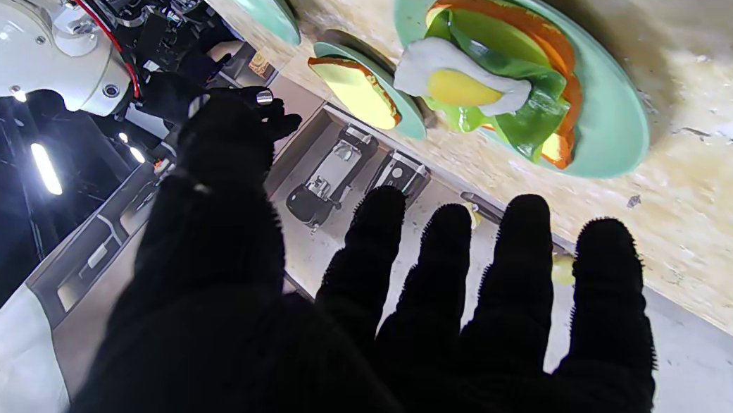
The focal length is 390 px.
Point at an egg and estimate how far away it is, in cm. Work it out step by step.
Position in the image: (458, 84)
Opposite edges: (400, 59), (529, 94)
Size in the image = sqrt((529 - 400)^2 + (94 - 59)^2) = 134 px
True size: about 7.7 cm
Depth = focal length * true size / size in the image = 390 * 7.7 / 134 = 22.4 cm
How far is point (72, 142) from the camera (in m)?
4.040
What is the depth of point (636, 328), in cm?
11.0
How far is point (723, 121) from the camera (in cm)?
17.9
